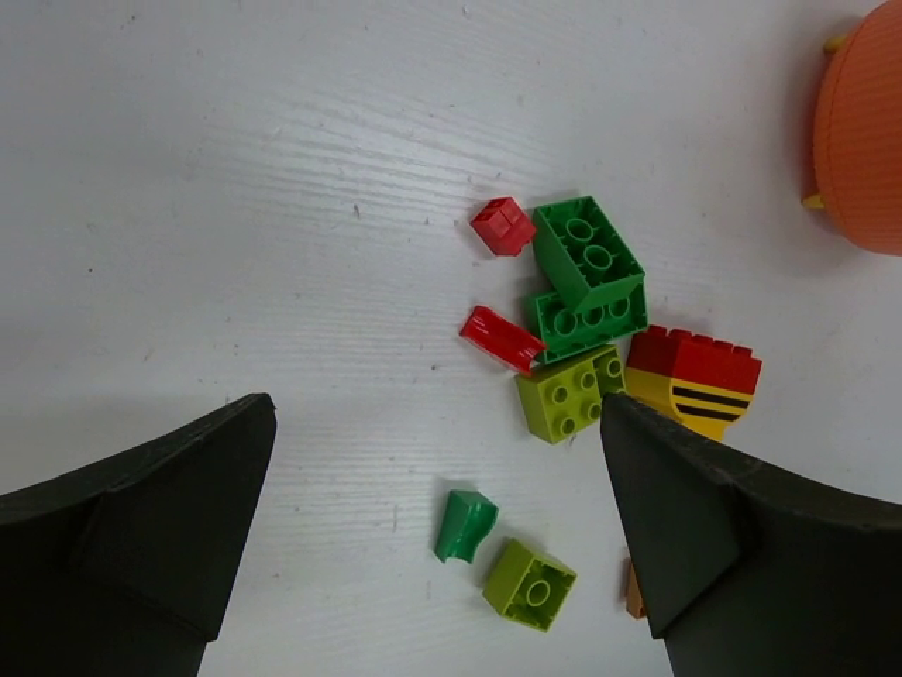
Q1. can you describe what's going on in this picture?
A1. a bunch of toy building bricks in different colours are scattered on a pale, wood-grained surface. two dark gripper fingers reach in from the bottom, and part of a rounded orange object shows at the top right.

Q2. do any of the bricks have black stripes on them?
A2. yes, one does.

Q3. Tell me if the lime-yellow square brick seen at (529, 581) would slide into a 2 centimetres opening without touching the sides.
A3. no

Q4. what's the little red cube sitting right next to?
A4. it's right next to a green brick.

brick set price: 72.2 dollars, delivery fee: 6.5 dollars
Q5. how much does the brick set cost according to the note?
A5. the brick set costs 72.2 dollars.

